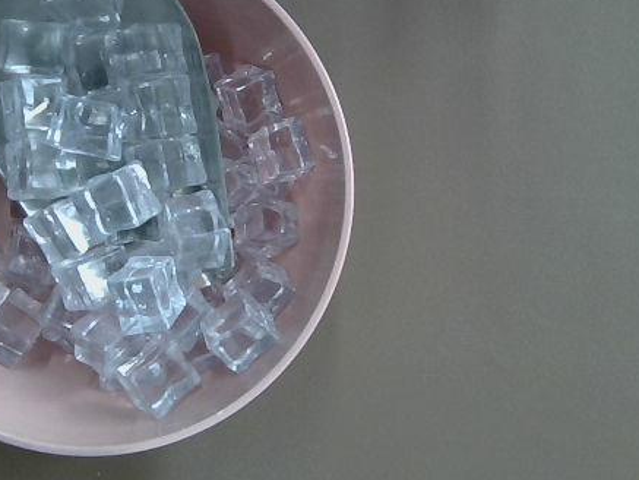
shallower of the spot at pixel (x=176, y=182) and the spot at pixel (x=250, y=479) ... The spot at pixel (x=176, y=182).
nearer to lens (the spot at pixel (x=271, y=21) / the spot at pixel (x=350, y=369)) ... The spot at pixel (x=271, y=21).
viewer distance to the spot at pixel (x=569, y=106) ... 14.1 inches.
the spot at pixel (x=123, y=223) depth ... 10.0 inches.
